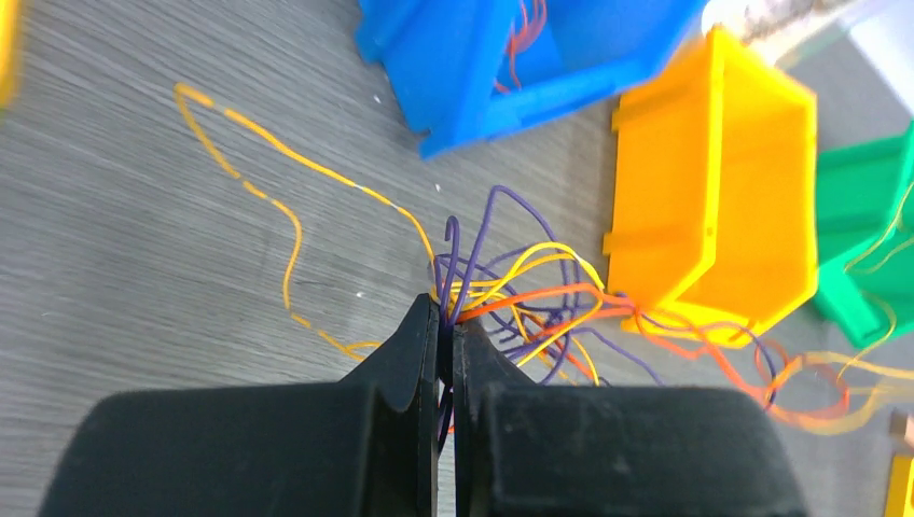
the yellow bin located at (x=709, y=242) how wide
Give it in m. 0.130
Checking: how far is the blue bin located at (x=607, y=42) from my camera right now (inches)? 10.9
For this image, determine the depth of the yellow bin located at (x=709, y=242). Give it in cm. 24.8
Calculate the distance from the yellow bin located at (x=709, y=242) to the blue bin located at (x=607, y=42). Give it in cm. 13.2
